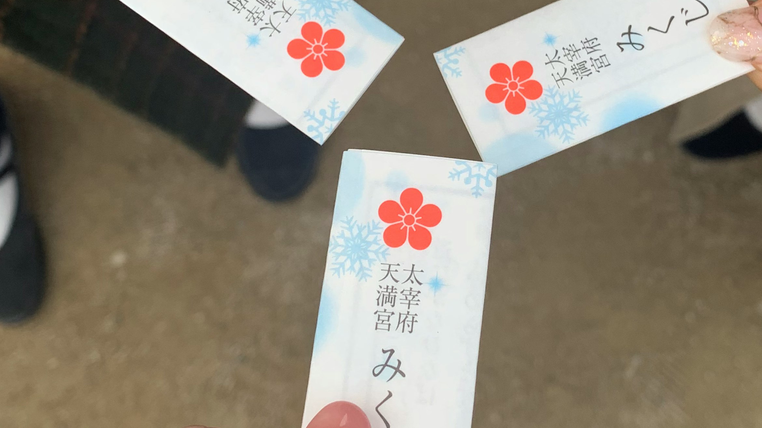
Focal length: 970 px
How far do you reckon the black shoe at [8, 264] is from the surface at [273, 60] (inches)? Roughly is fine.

19

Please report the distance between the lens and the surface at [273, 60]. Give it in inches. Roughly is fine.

21

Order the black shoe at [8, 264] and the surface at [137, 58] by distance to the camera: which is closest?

surface at [137, 58]

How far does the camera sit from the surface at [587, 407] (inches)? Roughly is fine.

35

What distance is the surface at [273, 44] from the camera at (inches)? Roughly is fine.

21

